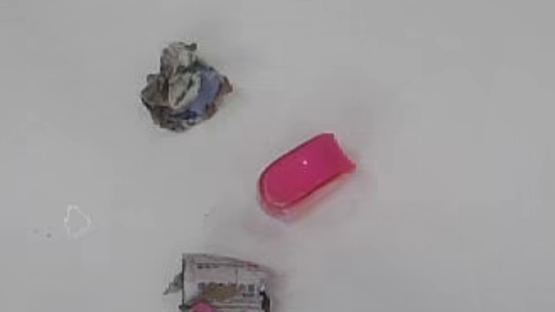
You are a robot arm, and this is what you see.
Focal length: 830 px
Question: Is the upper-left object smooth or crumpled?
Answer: It is crumpled.

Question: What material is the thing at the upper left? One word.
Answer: Paper

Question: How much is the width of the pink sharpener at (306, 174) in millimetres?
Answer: 21

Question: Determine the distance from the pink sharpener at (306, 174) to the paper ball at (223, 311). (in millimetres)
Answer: 61

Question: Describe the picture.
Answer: A shiny pink plastic object lies on a pale surface between a wad of paper and a piece of printed paper at the bottom edge.

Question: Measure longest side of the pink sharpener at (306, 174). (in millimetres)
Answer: 39

